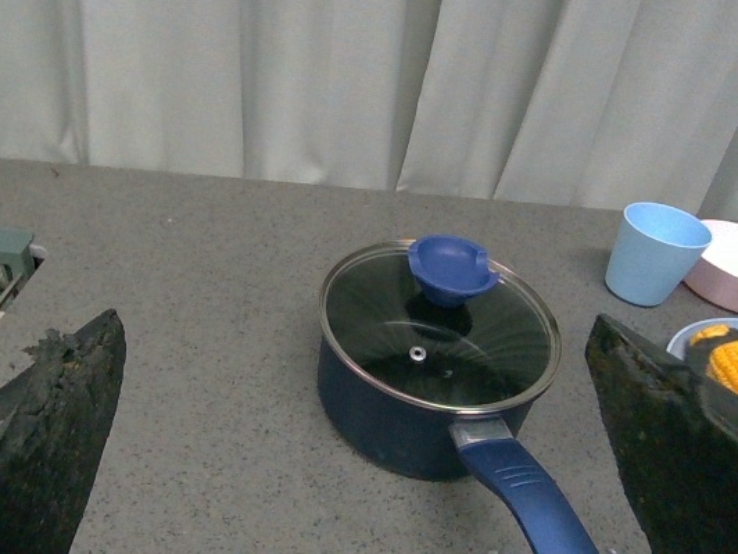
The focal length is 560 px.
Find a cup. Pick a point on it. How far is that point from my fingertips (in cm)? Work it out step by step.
Where the fingertips would meet: at (356, 330), depth ≈ 10.2 cm
Cup: at (651, 249), depth ≈ 51.5 cm
Forward = object depth - fingertip depth = 51.5 - 10.2 = 41.3 cm
Right of the fingertips ≈ 31.9 cm
Down from the fingertips ≈ 0.0 cm
Straight-line distance = √(forward² + right² + down²) = √(41.3² + 31.9² + 0.0²) = 52.2 cm
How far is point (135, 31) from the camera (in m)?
0.619
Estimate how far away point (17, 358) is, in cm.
44.7
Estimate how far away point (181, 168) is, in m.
0.715
